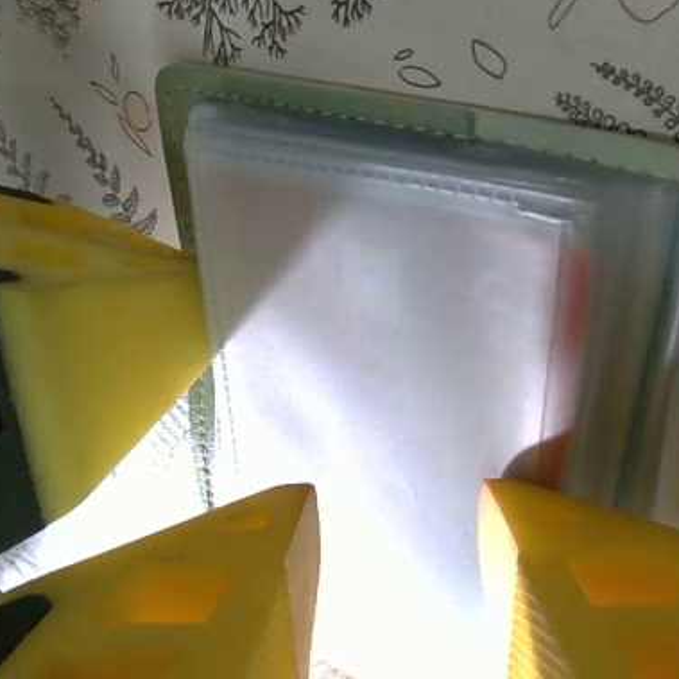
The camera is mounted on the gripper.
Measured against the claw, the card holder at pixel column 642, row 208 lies right.
